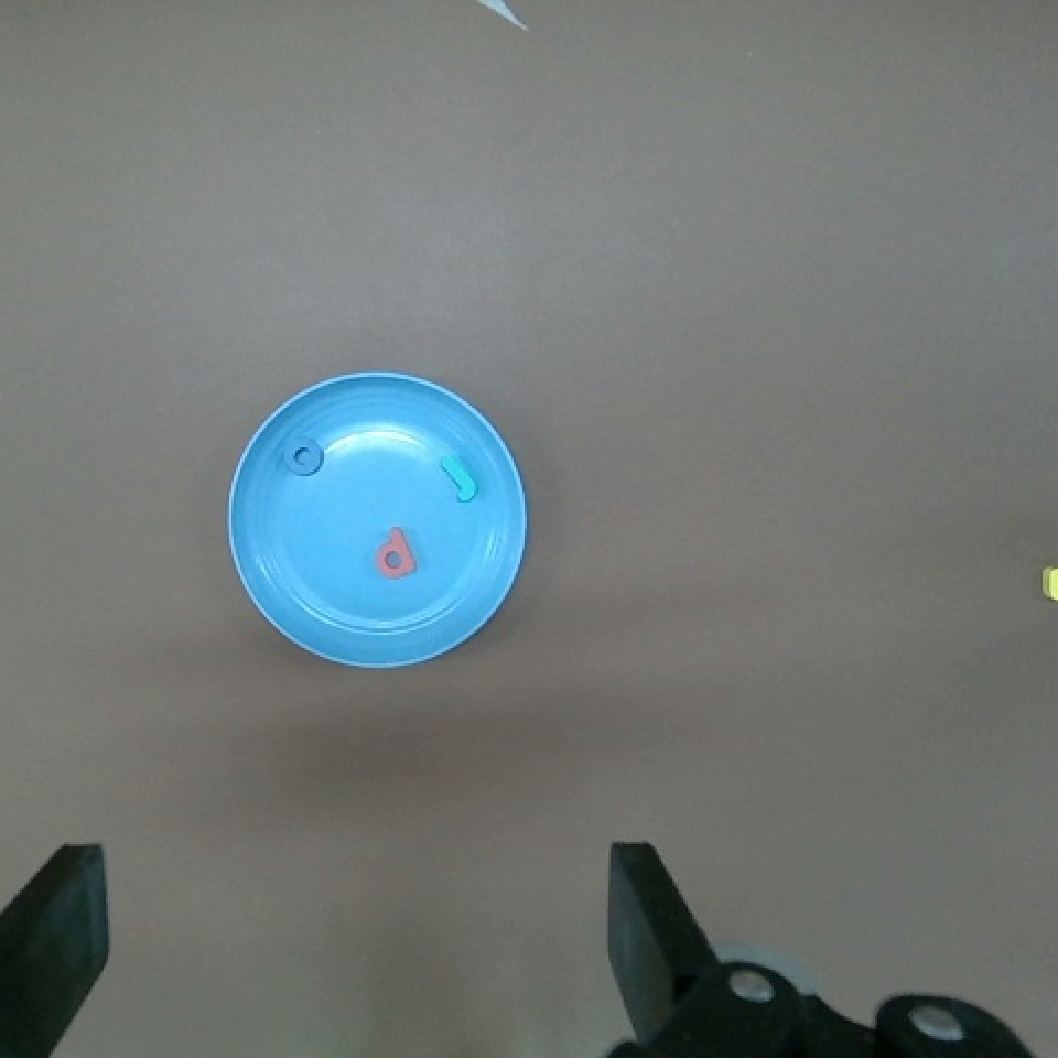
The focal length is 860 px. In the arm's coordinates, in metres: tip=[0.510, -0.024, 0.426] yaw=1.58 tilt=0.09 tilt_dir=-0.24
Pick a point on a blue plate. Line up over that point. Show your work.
Blue plate: pixel (375, 512)
Going straight down, the gripper lands at: (413, 519)
Gap right in the picture: about -0.026 m
Gap up in the picture: about 0.004 m
Picture right, in the arm's axes = (cos(yaw), sin(yaw)) = (cos(1.58), sin(1.58)) = (-0.009, 1.000)
Picture up, in the arm's axes = (-sin(yaw), cos(yaw)) = (-1.000, -0.009)
Move = gap right * picture right + gap up * picture up = -0.026 * (-0.009, 1.000) + 0.004 * (-1.000, -0.009) = (-0.004, -0.026) m
New position = tip + move = (0.510, -0.024) + (-0.004, -0.026) = (0.506, -0.050) m
Length of the move = sqrt((-0.004)^2 + (-0.026)^2) = 0.026 m
Lined up to begin with (within 0.02 m)? 0.026 >= 0.02, so no
